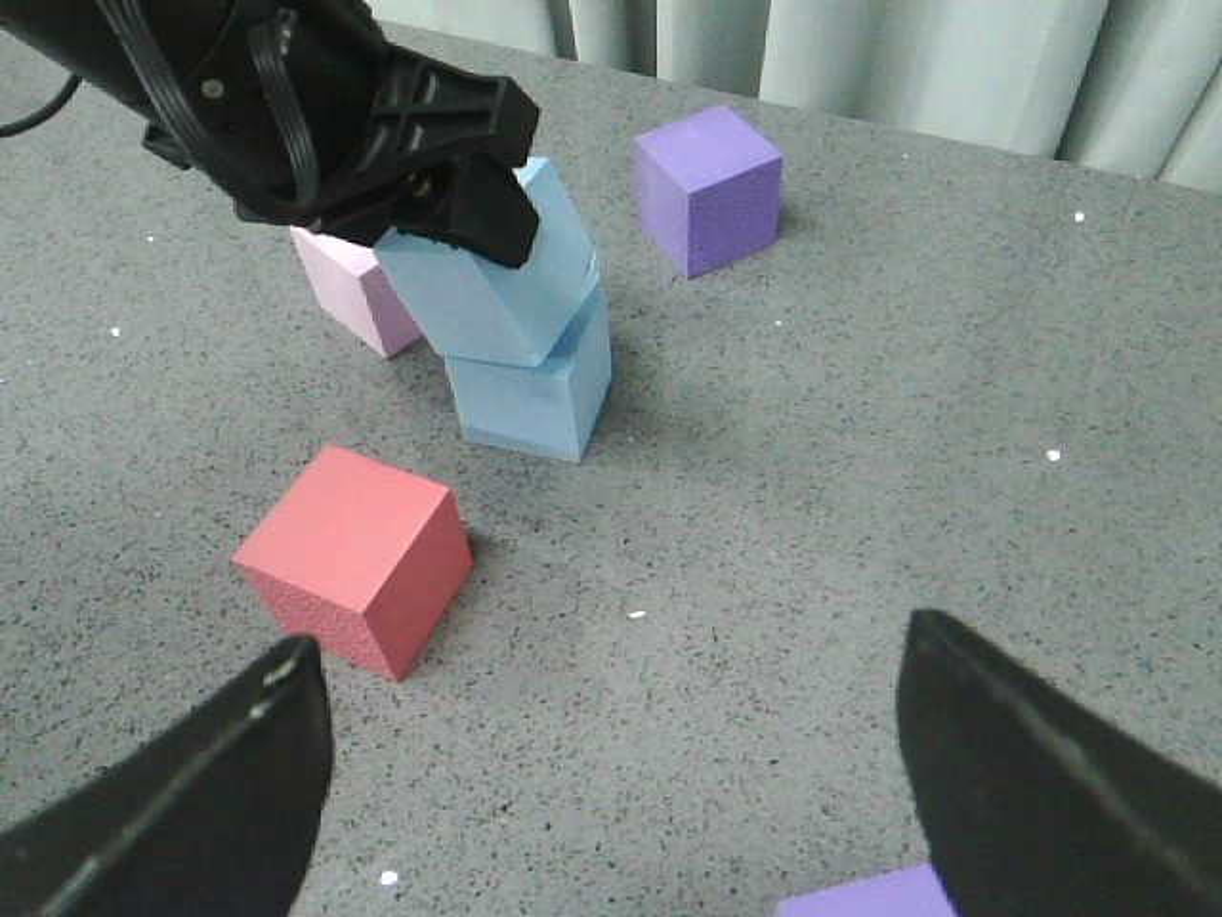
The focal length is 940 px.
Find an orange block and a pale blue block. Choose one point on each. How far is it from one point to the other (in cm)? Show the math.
Orange block: pixel (358, 562), depth ≈ 35.4 cm
Pale blue block: pixel (482, 310), depth ≈ 36.1 cm
Difference in the image plane ≈ 10.6 cm
Depth difference = 36.1 − 35.4 = 0.7 cm
Distance = √(difference in the image plane² + depth difference²) = √(10.6² + 0.7²) = 10.6 cm
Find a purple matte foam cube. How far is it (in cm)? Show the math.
Position in the image: (707, 167)
Opposite edges: (640, 216), (781, 162)
Size in the image = √((781 − 640)² + (216 − 162)²) = 151 px
True size ≈ 8.6 cm
Depth = focal length × true size ÷ size in the image = 940 × 8.6 ÷ 151 = 53.5 cm
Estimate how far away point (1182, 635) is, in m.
0.382
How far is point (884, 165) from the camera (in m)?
0.588
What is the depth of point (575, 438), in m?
0.438
